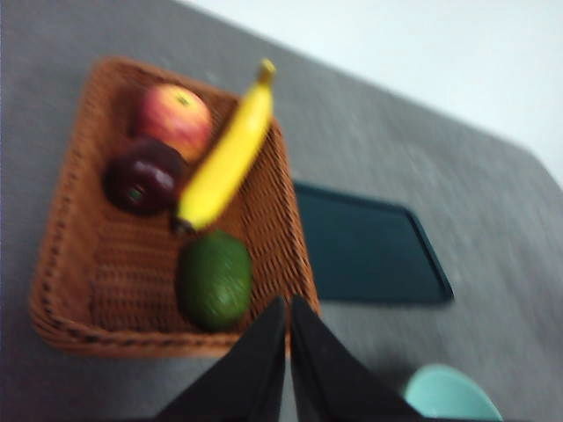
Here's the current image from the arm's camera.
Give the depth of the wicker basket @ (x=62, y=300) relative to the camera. Approximately 24.3 centimeters.
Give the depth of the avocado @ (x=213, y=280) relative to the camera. Approximately 29.6 centimeters.
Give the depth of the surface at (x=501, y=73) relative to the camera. Approximately 88.5 centimeters.
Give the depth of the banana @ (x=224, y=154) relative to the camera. Approximately 38.7 centimeters.
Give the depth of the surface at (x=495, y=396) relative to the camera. Approximately 45.2 centimeters.
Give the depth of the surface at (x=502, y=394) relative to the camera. Approximately 46.0 centimeters.
